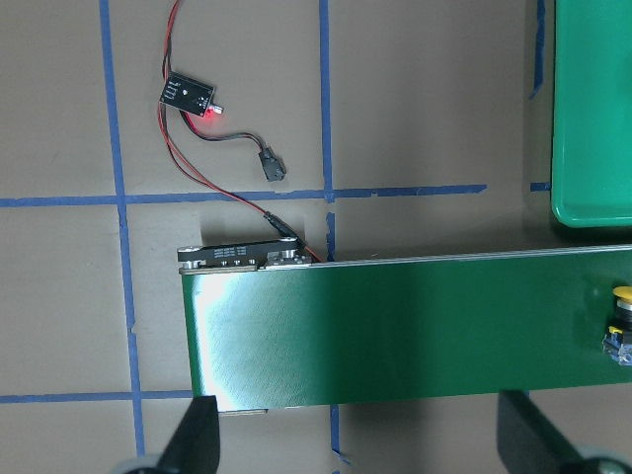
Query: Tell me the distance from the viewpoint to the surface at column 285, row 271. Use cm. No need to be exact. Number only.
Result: 47
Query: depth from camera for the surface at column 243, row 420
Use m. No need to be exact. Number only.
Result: 0.56
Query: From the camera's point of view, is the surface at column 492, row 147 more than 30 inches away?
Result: no
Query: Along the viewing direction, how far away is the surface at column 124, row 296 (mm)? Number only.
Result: 541
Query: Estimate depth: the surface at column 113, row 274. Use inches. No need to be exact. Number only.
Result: 21
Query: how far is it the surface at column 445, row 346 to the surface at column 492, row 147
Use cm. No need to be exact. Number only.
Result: 23
